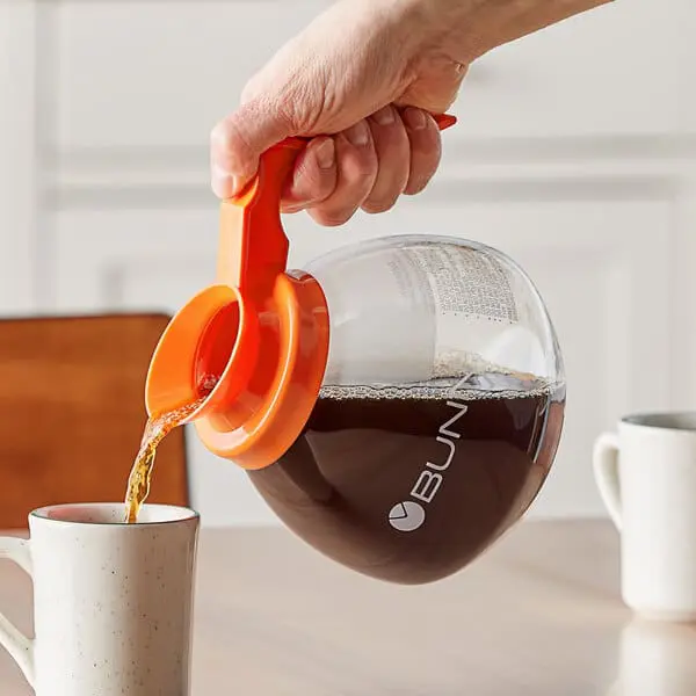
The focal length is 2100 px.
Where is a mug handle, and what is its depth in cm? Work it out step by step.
Position in the image: (608, 475)
Endpoints: (603, 433), (618, 530)
Span in pixels = sqrt((618 - 603)^2 + (530 - 433)^2) = 98 px
Real span: about 5.4 cm
Distance = focal length * real span / span in pixels = 2100 * 5.4 / 98 = 115.7 cm
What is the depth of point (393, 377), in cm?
94.5
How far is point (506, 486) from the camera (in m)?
0.953
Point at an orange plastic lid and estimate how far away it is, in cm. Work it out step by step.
Position in the image: (249, 331)
Endpoints: (222, 456), (291, 139)
Span in pixels = sqrt((291 - 222)^2 + (456 - 139)^2) = 324 px
Real span: about 14.3 cm
Distance = focal length * real span / span in pixels = 2100 * 14.3 / 324 = 92.7 cm
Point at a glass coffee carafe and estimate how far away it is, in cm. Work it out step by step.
Position in the image: (369, 388)
Endpoints: (205, 290), (536, 492)
Span in pixels = sqrt((536 - 205)^2 + (492 - 290)^2) = 388 px
Real span: about 17.4 cm
Distance = focal length * real span / span in pixels = 2100 * 17.4 / 388 = 94.2 cm
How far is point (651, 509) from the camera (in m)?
1.099
